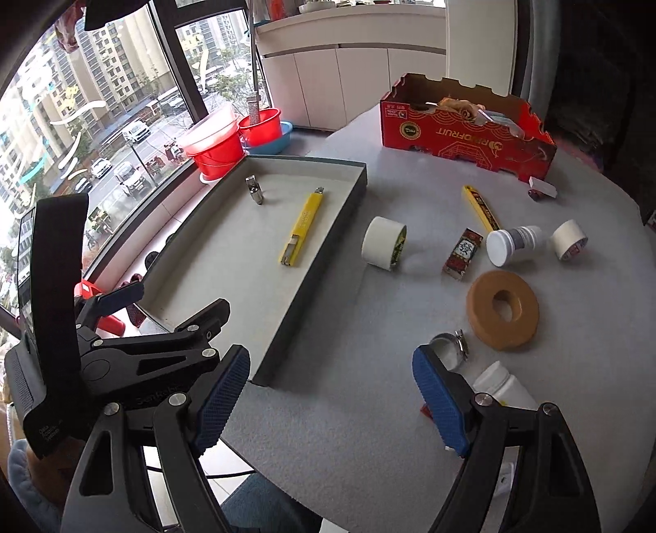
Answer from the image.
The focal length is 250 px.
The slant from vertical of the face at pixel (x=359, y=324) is 90 deg.
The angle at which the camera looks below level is 54 deg.
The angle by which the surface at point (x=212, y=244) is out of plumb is 90 deg.
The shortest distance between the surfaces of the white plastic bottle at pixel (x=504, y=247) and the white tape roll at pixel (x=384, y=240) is 9.6 centimeters.
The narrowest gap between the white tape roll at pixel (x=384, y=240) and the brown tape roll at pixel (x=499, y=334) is 7.4 centimeters.
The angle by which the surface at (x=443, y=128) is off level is 88 deg.
